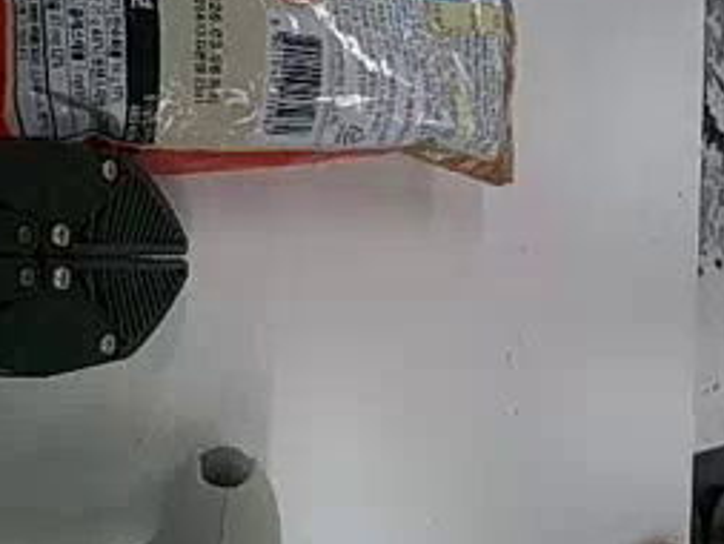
- camera range to the point at column 585, row 93: 36.9 cm.
- more remote of the point at column 676, row 201 and the point at column 407, row 345: The point at column 676, row 201.
- closer: the point at column 413, row 502 or the point at column 533, row 319: The point at column 413, row 502.
- the point at column 364, row 279 depth estimate: 26.5 cm.
- camera-to-point at column 321, row 436 distance: 25.3 cm.
